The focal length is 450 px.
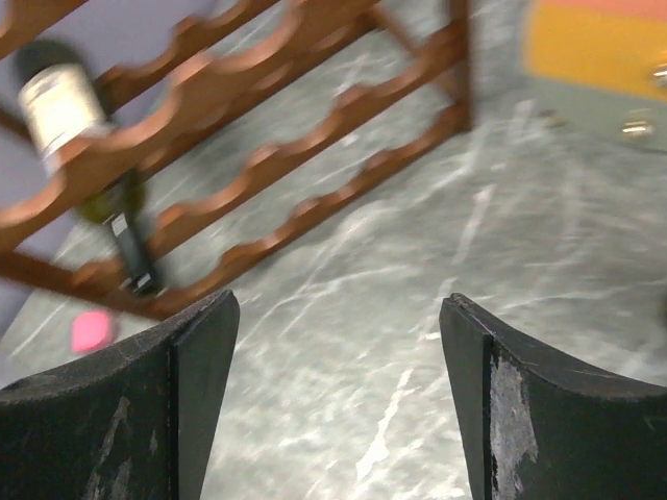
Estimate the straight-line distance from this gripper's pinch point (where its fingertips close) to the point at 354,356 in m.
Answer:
0.334

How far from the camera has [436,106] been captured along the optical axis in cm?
54.2

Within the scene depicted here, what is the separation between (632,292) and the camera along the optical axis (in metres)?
0.412

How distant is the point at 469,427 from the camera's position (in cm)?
11.3

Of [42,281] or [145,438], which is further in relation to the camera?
[42,281]

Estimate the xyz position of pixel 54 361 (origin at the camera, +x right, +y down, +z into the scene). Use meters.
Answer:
(-0.348, 0.140, 0.580)

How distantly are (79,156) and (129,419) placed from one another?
27.7 centimetres

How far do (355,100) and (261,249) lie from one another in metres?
0.204

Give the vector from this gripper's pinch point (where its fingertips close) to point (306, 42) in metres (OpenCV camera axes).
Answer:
(-0.020, -0.165, 0.169)

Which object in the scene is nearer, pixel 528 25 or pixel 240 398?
pixel 528 25

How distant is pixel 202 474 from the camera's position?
11.8cm

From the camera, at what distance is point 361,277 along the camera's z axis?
0.497 metres

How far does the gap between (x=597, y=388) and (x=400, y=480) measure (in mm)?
404

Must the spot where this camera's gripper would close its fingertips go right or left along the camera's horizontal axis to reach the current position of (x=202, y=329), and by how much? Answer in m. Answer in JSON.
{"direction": "left", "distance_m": 0.036}

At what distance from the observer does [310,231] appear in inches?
21.04

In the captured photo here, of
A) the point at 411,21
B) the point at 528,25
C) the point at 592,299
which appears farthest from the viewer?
the point at 411,21

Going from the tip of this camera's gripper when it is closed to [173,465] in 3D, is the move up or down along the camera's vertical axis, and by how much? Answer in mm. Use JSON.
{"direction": "down", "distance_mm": 29}

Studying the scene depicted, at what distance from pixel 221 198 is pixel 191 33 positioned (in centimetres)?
20.7

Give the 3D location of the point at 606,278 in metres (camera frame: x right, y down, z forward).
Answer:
(0.264, 0.028, 0.423)

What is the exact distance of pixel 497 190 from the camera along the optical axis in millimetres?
484

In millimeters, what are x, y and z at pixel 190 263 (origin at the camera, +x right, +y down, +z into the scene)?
(-177, 16, 569)

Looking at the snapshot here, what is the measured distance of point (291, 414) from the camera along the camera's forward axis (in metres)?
0.471

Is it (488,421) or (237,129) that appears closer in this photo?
(488,421)

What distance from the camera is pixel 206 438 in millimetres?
121

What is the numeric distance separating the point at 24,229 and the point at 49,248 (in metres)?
0.347

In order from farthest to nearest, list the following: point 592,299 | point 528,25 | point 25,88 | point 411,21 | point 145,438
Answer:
1. point 411,21
2. point 25,88
3. point 592,299
4. point 528,25
5. point 145,438

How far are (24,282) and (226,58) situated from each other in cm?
24.1
